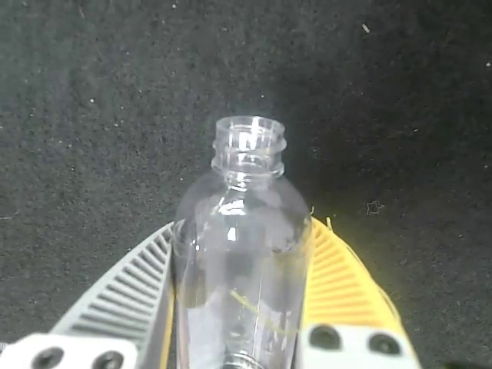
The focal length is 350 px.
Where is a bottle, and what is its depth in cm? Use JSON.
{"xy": [243, 244], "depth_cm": 10.0}
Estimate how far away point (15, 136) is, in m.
0.136
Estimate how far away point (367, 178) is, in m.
0.135
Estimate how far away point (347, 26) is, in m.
0.114
